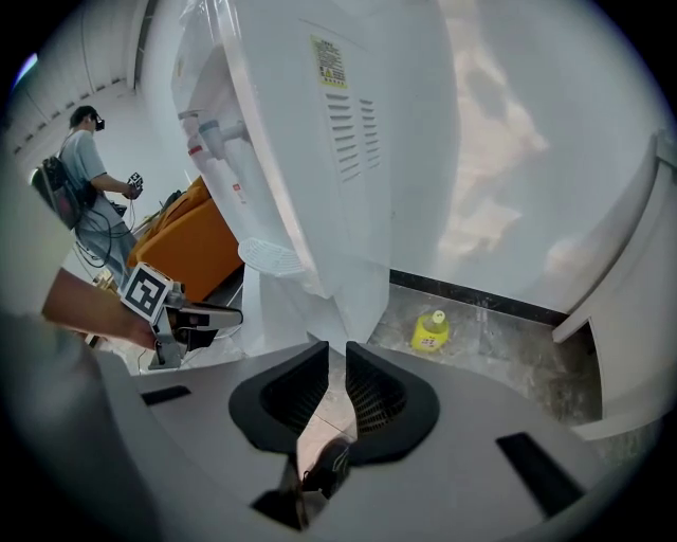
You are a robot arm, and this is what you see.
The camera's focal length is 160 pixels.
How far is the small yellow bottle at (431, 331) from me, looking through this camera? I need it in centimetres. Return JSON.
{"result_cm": 40.4}
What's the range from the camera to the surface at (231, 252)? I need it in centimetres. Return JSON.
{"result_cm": 78.3}
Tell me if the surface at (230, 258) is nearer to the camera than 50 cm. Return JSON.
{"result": false}
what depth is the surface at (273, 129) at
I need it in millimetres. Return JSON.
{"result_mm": 111}
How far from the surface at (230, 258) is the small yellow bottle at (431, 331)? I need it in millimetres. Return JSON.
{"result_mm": 981}
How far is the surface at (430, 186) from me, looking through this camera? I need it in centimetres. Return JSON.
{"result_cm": 39.4}
